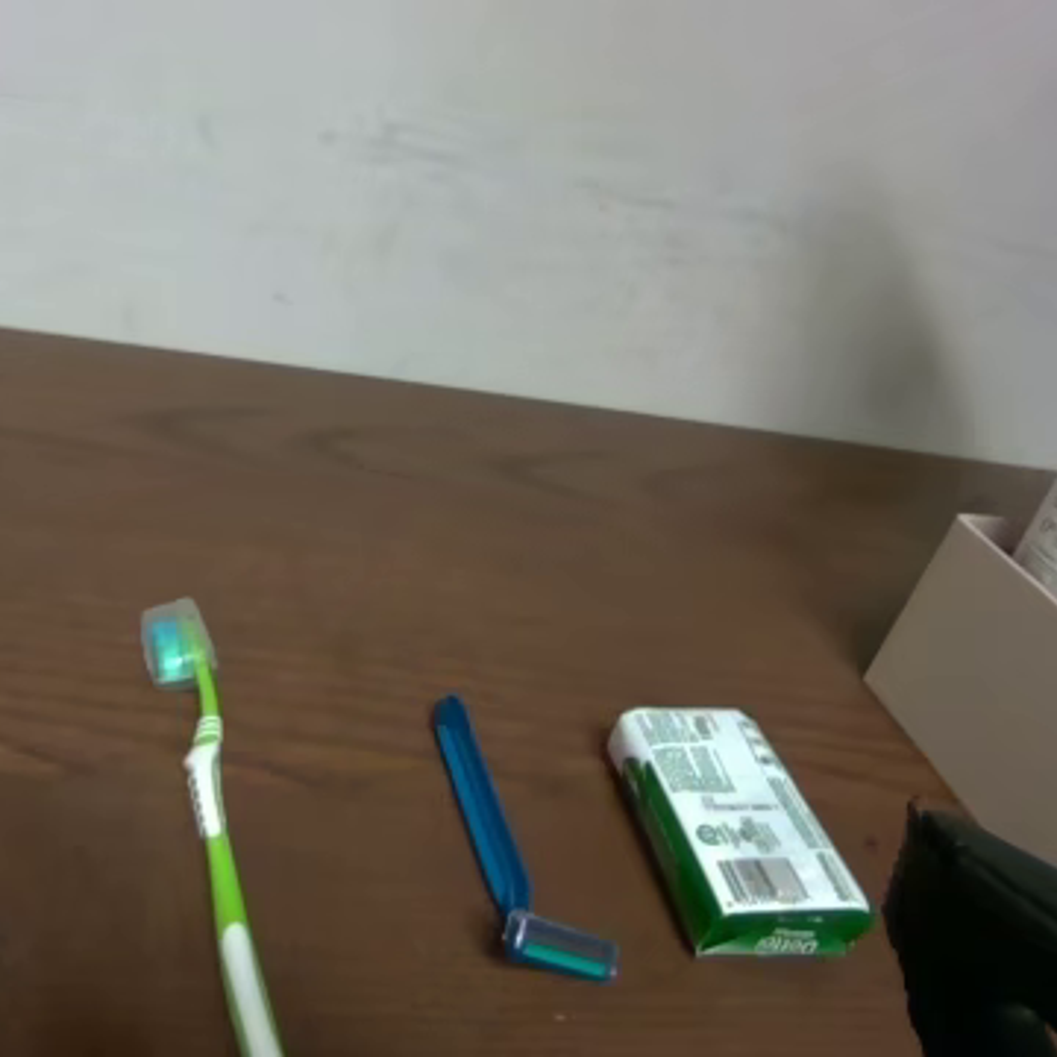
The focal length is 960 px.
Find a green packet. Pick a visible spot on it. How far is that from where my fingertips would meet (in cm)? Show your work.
Where the fingertips would meet: pixel (408, 869), depth ≈ 9.5 cm
Green packet: pixel (753, 870), depth ≈ 29.2 cm
Forward = object depth - fingertip depth = 29.2 - 9.5 = 19.7 cm
Right of the fingertips ≈ 10.4 cm
Down from the fingertips ≈ 7.1 cm
Straight-line distance = √(forward² + right² + down²) = √(19.7² + 10.4² + 7.1²) = 23.4 cm
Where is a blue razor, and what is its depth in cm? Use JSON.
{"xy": [544, 943], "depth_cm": 27.4}
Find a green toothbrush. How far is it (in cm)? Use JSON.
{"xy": [180, 656], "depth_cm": 34.5}
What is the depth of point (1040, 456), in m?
0.72
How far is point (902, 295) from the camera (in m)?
0.63
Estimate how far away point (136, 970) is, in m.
0.25
